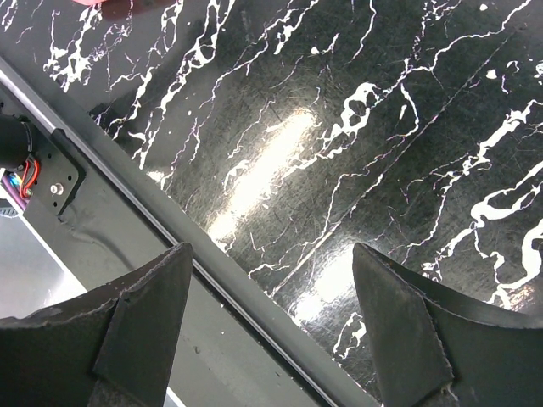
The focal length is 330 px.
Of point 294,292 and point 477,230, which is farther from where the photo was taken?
point 294,292

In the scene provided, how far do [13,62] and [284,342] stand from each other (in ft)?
1.527

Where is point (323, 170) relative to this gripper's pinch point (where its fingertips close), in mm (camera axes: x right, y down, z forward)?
(44, -52, 140)

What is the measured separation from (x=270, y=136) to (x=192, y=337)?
221mm

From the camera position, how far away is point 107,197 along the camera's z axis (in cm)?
37.2

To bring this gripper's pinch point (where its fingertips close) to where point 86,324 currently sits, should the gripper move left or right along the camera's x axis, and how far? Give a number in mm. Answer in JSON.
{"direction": "left", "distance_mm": 36}

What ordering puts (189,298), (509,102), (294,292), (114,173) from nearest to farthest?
(509,102)
(294,292)
(189,298)
(114,173)

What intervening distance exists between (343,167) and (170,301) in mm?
202

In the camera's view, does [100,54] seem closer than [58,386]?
No

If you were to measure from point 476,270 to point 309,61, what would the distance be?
218 mm

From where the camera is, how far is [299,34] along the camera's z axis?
28.6 centimetres

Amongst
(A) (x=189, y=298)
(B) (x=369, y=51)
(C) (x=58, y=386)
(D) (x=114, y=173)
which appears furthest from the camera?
(D) (x=114, y=173)

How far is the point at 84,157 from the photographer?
0.381m

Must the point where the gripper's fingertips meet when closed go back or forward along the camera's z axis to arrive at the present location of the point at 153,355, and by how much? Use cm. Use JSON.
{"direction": "back", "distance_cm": 4.6}

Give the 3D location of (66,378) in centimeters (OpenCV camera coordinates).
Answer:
(-3.9, 3.2, 6.1)

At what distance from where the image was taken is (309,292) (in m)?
0.303

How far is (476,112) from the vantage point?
0.246 meters

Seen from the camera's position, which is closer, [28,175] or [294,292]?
[294,292]

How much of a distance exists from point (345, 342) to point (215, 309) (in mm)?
131

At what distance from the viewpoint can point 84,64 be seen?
0.369 m

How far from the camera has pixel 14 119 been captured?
14.97 inches

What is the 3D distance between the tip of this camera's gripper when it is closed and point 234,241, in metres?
0.179

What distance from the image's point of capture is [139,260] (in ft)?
1.190

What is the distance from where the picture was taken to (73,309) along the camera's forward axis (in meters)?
0.077

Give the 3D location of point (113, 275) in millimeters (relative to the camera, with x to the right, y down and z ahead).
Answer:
(-184, 77, 376)

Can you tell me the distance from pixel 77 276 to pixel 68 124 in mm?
184

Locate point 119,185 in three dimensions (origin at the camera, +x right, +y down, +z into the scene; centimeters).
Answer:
(-17.5, -2.5, 37.3)
